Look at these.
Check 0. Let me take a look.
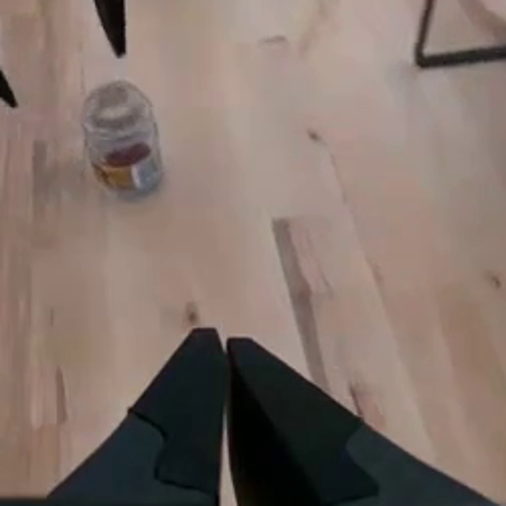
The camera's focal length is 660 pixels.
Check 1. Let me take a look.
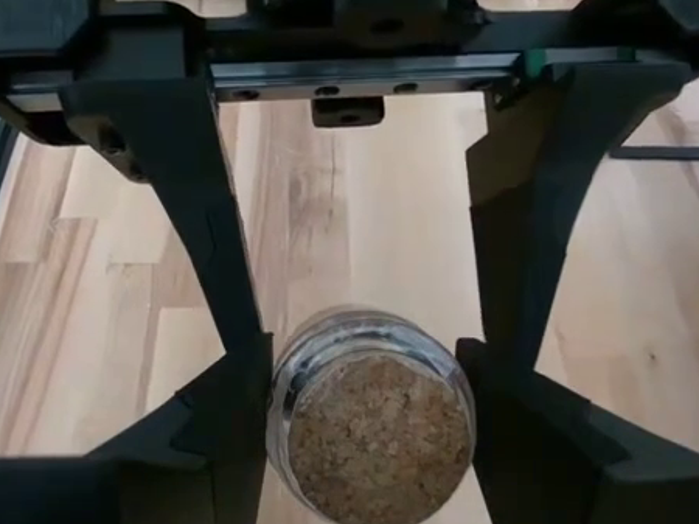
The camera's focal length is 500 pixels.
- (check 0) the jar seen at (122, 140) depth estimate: 35 centimetres.
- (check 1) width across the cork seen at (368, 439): 3 centimetres.
